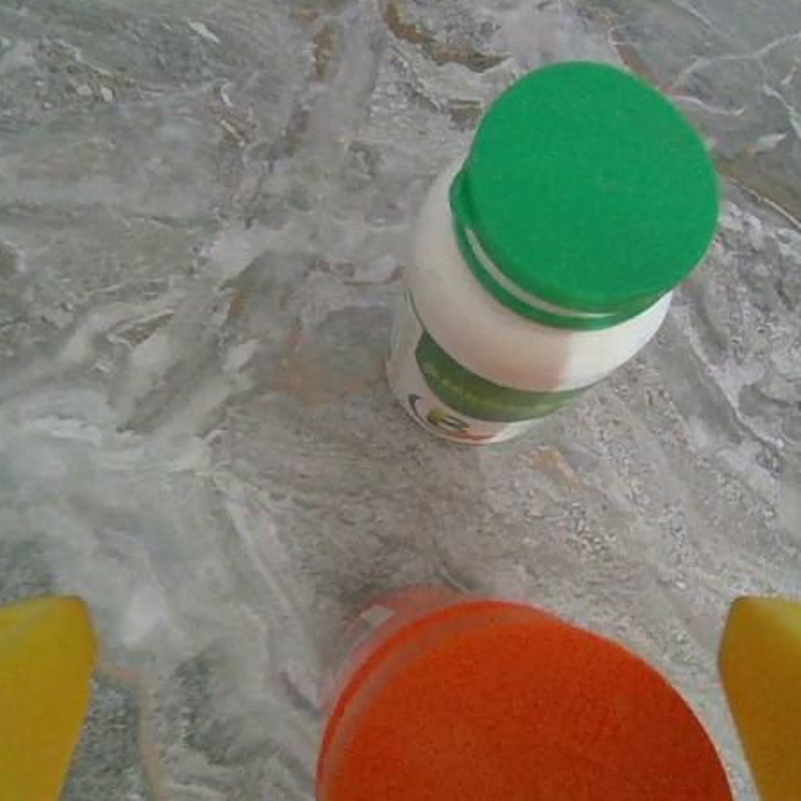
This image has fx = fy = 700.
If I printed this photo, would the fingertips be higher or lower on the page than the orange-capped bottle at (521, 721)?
Higher.
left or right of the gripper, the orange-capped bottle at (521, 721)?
Right.
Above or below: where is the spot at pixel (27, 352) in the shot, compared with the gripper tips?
Above.
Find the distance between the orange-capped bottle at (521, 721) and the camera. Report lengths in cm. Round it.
About 8 cm.
